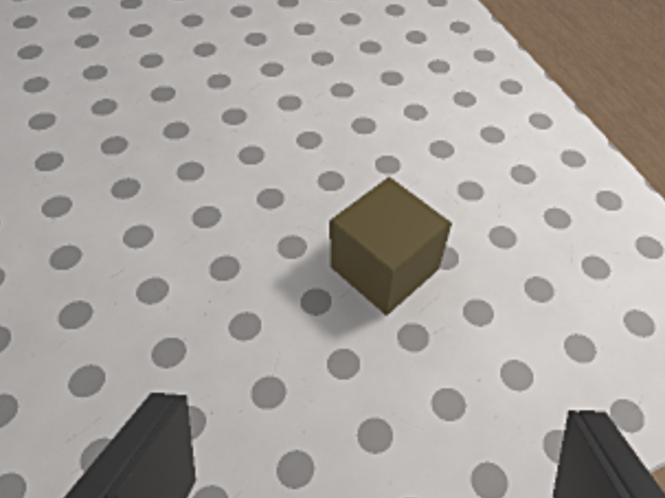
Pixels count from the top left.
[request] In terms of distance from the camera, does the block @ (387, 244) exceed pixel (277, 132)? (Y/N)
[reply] N.
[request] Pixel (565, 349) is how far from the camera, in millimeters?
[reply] 333 millimeters.
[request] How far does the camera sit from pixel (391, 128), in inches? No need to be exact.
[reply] 18 inches.
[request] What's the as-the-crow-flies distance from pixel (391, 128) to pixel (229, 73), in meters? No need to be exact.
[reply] 0.16 meters.
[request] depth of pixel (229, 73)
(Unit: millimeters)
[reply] 508 millimeters.
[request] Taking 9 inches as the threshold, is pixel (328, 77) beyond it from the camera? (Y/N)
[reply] Y.
